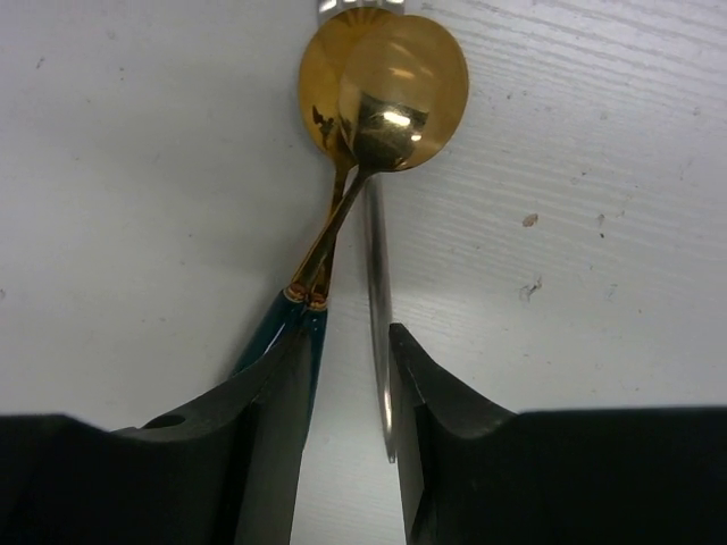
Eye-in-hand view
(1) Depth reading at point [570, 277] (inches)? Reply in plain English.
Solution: Approximately 6.6 in.
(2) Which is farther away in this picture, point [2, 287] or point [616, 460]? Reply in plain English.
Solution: Point [2, 287] is deeper.
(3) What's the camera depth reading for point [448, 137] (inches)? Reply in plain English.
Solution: Its depth is about 5.6 in.
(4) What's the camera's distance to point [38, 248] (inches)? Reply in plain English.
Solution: Approximately 7.1 in.
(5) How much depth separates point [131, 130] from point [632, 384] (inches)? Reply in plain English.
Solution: The gap is 0.9 in.
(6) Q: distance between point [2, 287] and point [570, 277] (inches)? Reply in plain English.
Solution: Around 9.1 in.
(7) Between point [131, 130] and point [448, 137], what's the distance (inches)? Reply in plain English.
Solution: Somewhere around 4.4 in.
